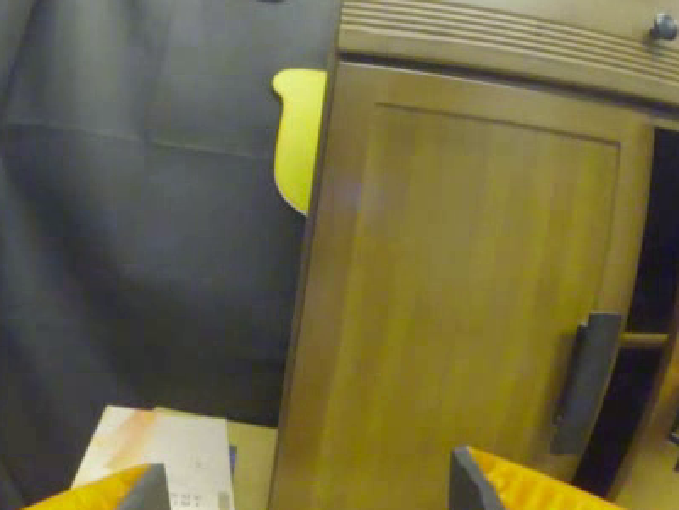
For this image, determine the depth of the drawer knob at pixel (666, 29). A rough figure will do. Don't use digits.
Three hundred ninety-seven millimetres.

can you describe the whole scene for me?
a tilted view shows a brown wooden cabinet with a paneled door and a dark handle, next to a dark fabric backdrop. a flat yellow shape sticks out from behind the cabinet, and a pale box-like item with an orange smudge sits at the lower left. two orange and grey gripper fingers poke in from the bottom.

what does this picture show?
a brown wooden cabinet with a dark handle stands in front of a dark cloth backdrop, with gripper fingers at the bottom edge.

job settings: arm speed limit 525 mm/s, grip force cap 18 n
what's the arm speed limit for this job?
525 mm/s

